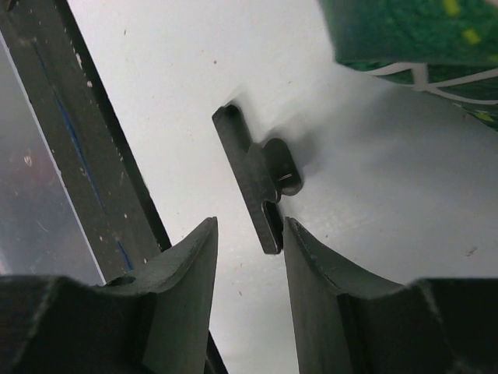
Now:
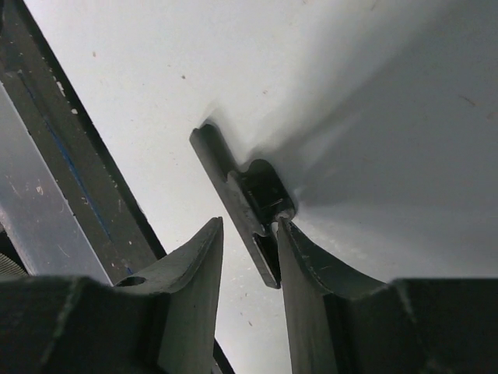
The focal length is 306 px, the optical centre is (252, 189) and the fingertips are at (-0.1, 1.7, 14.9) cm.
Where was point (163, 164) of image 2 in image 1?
[178, 140]
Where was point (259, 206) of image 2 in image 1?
[271, 178]
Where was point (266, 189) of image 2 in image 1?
[278, 164]
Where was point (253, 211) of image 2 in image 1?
[266, 180]
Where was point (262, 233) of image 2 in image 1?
[271, 200]
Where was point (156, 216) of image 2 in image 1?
[160, 189]
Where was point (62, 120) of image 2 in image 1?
[73, 91]
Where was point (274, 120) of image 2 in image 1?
[294, 106]
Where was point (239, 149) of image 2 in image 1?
[258, 129]
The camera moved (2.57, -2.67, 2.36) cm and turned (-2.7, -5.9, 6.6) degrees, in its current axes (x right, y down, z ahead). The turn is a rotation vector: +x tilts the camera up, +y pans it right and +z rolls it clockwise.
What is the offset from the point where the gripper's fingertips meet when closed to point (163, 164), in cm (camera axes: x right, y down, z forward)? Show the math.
Same point in image 1: (178, 140)
Lens distortion: small
With the camera's turn undone = (178, 140) rotated by (2.7, 5.9, -6.6) degrees = (204, 133)
Shift in x = 204 - 163 = 41 px
Pixels from centre = 204 - 252 = -48 px
Depth = (focal length × move right - pixels from centre × move ahead) / shift = (306 × 2.57 - (-48) × 2.36) / 41 = (786.42 - (-113.28)) / 41 = 899.7 / 41 = 21.9 cm
Right of the camera = (x - centre x) × depth / focal length = (163 - 252) × 21.9 / 306 = -6.4 cm
Down from the camera = (y - centre y) × depth / focal length = (164 - 189) × 21.9 / 306 = -1.8 cm
From the fingertips = (right, down, depth) - fingertips = (-6.4, -1.8, 21.9) - (-0.1, 1.7, 14.9) = (-6.3, -3.5, 7.0) cm
Would the fingertips close on that exact spot? no
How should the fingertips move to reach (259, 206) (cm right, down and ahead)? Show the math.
Same point in image 1: (271, 178)
Lens distortion: small
With the camera's turn undone = (271, 178) rotated by (2.7, 5.9, -6.6) degrees = (301, 159)
Shift in y = 159 - 206 = -47 px
Pixels from centre = 159 - 189 = -30 px
Depth = (focal length × move down - pixels from centre × move ahead) / shift = (306 × (-2.67) - (-30) × 2.36) / (-47) = (-817.02 - (-70.8)) / (-47) = -746.22 / (-47) = 15.9 cm
Right of the camera = (x - centre x) × depth / focal length = (259 - 252) × 15.9 / 306 = 0.4 cm
Down from the camera = (y - centre y) × depth / focal length = (206 - 189) × 15.9 / 306 = 0.9 cm
From the fingertips = (right, down, depth) - fingertips = (0.4, 0.9, 15.9) - (-0.1, 1.7, 14.9) = (0.5, -0.8, 1.0) cm
Would the fingertips close on that exact spot? maybe
